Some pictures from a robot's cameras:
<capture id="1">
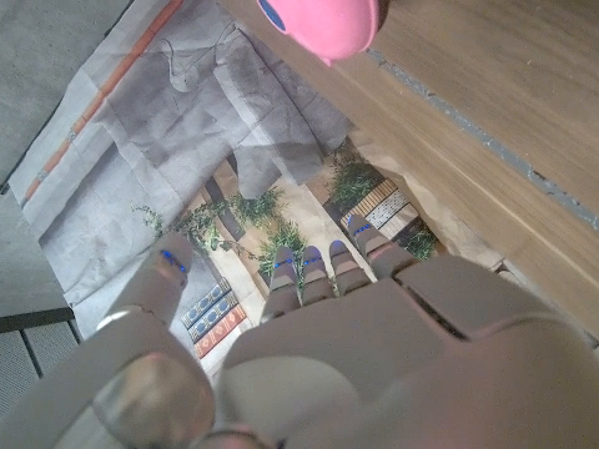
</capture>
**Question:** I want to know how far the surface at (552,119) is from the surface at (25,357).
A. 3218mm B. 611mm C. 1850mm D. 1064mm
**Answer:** C. 1850mm

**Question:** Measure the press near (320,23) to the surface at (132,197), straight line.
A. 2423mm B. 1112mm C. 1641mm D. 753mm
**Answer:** D. 753mm

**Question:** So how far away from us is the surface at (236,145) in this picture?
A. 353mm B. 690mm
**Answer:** B. 690mm

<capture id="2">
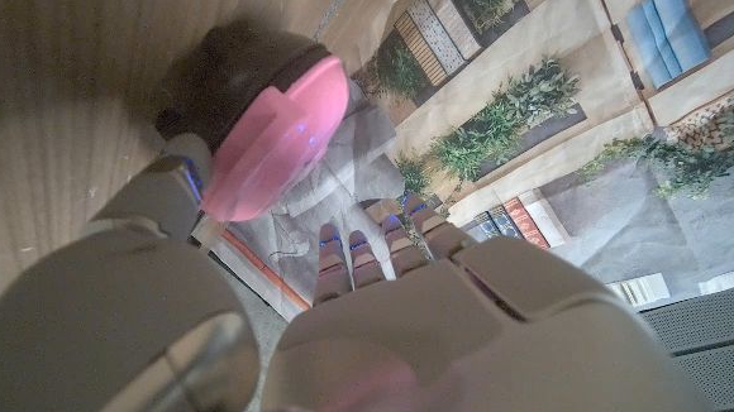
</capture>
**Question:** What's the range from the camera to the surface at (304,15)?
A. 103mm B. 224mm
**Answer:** B. 224mm

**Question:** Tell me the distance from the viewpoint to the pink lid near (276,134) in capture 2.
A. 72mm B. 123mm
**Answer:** B. 123mm

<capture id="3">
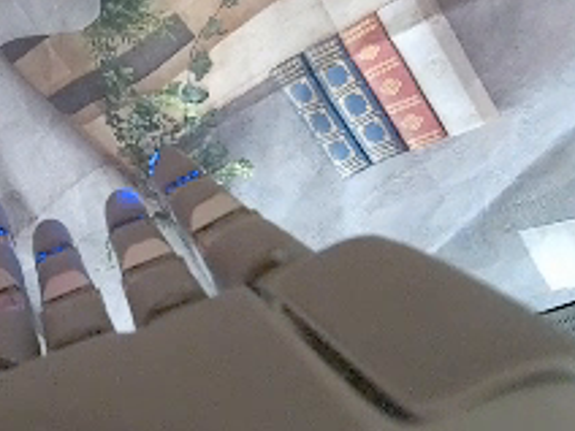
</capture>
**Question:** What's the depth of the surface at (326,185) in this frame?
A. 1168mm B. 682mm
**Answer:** B. 682mm

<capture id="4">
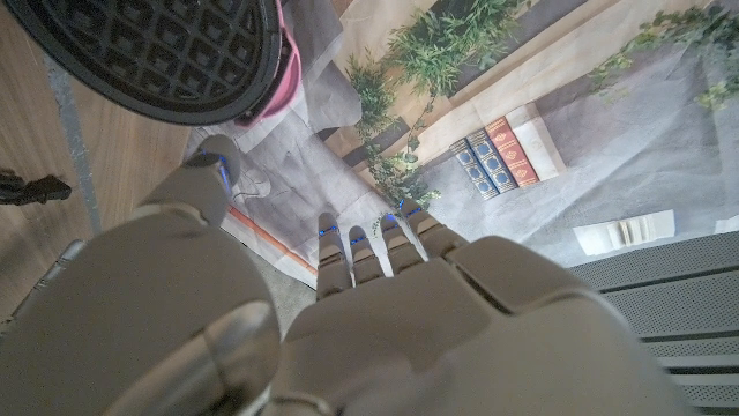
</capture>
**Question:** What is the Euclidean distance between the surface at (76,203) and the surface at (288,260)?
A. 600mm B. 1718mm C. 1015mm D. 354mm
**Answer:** A. 600mm

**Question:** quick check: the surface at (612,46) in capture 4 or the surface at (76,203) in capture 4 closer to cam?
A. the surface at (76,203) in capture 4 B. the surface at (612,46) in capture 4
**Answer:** B. the surface at (612,46) in capture 4

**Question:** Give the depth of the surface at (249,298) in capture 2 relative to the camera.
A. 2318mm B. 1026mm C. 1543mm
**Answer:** B. 1026mm

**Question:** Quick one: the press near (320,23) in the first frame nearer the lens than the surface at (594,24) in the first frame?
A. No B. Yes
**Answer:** A. No

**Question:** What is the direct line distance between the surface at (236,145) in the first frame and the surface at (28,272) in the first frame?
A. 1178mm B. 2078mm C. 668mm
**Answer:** A. 1178mm

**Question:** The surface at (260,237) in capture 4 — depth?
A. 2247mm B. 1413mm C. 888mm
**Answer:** C. 888mm

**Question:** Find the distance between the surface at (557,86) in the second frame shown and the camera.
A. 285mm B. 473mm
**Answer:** B. 473mm

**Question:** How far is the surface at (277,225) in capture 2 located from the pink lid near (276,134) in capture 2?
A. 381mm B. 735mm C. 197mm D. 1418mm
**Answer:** B. 735mm

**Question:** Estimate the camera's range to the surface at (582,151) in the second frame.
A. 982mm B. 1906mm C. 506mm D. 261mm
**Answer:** C. 506mm

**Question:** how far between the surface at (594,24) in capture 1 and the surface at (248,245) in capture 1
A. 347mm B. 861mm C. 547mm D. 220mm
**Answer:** C. 547mm

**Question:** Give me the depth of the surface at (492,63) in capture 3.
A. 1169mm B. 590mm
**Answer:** B. 590mm

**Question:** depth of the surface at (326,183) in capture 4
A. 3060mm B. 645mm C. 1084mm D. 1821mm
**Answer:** B. 645mm

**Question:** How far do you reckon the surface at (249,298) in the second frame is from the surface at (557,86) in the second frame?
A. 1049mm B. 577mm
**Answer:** A. 1049mm

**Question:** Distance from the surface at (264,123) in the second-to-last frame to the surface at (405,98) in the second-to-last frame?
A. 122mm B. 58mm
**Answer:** A. 122mm

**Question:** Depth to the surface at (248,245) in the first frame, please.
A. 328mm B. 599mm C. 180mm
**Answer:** B. 599mm

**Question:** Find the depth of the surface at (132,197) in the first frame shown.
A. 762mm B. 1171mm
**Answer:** A. 762mm

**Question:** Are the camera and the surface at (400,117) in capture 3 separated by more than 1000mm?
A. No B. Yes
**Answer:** A. No

